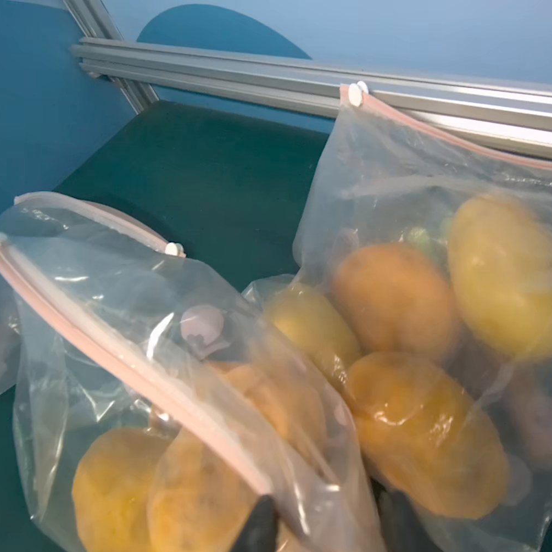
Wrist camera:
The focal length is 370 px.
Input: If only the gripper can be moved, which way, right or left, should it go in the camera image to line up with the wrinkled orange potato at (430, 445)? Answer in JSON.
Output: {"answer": "right"}
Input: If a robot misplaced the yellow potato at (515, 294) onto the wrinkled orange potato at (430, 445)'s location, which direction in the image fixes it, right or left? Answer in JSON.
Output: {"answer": "right"}
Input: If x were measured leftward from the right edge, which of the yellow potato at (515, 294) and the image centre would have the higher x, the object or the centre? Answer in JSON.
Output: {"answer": "the centre"}
